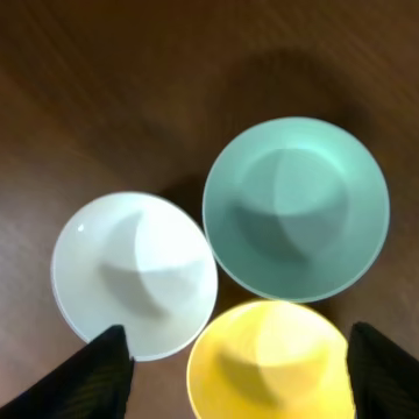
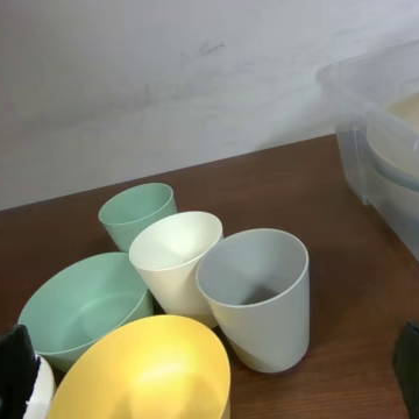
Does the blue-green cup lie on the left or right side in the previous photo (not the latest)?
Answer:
right
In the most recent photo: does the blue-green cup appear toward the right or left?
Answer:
left
